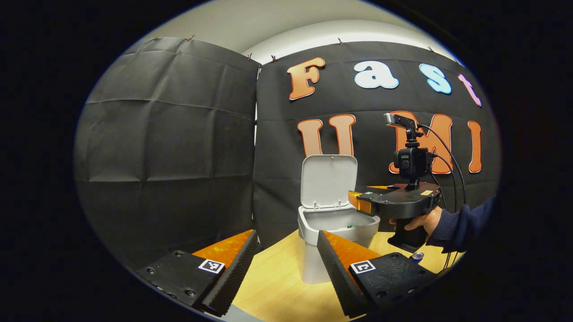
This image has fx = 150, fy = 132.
how far away is the grey desktop bin from the camera in this shot
Give it in m. Just the number. Answer "null" if you can't see it. Answer: 0.323
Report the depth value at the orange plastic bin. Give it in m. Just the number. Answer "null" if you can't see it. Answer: null
